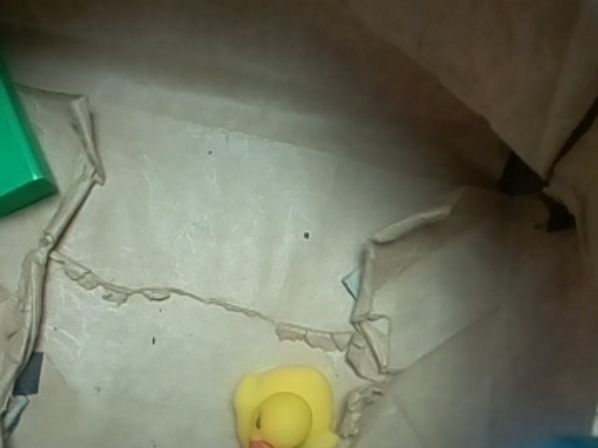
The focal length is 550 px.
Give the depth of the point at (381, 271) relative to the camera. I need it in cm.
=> 19
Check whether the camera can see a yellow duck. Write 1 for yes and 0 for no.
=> 1
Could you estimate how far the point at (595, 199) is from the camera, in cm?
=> 13
